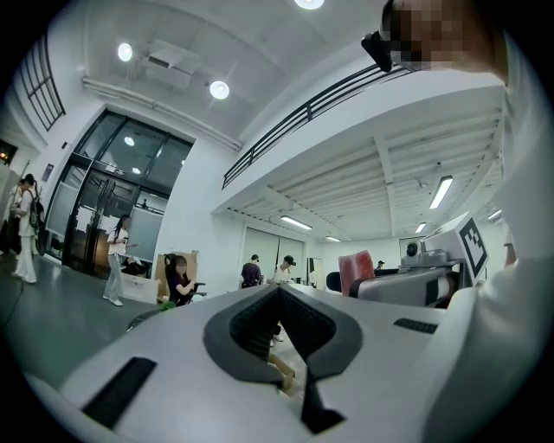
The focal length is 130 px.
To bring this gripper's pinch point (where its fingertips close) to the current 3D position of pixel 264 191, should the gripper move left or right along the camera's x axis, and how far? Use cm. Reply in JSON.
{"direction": "left", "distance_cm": 25.1}

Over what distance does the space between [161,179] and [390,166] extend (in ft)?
16.783

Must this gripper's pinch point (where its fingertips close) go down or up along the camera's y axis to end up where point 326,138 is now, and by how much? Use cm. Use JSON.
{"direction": "up", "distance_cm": 86.1}

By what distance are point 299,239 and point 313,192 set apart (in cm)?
397.2

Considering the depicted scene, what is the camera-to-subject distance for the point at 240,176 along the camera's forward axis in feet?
7.977

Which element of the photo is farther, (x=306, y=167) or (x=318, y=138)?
(x=306, y=167)

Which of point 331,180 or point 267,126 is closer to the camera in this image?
point 331,180

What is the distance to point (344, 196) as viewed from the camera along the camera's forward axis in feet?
8.256

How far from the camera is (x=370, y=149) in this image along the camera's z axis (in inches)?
52.50

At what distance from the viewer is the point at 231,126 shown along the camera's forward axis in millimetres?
3987

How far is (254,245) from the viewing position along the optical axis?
15.321 ft

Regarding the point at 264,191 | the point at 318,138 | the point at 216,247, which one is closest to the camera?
the point at 318,138

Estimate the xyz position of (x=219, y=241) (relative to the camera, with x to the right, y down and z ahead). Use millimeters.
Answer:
(-1713, 618, 3660)

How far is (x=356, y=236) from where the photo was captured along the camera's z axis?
17.583 feet

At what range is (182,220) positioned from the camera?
3.025 metres

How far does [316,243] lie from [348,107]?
6659 mm

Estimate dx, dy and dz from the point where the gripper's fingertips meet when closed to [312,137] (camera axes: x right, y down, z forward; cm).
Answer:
(38.1, -97.2, 114.4)

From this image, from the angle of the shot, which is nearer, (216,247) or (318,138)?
(318,138)

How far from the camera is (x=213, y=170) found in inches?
149.55

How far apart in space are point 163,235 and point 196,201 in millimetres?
1286

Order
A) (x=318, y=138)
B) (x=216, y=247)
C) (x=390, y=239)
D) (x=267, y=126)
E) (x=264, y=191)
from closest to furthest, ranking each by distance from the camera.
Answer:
(x=318, y=138)
(x=264, y=191)
(x=267, y=126)
(x=216, y=247)
(x=390, y=239)

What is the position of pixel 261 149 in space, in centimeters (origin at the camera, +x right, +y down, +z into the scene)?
(-32.4, -152.4, 254.6)

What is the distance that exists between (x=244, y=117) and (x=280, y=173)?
380.1cm

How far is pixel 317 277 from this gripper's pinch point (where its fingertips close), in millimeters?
6795

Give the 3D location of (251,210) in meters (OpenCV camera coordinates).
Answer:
(-0.785, -0.318, 3.920)

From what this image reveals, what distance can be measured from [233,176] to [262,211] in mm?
1319

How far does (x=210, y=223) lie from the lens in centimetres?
356.1
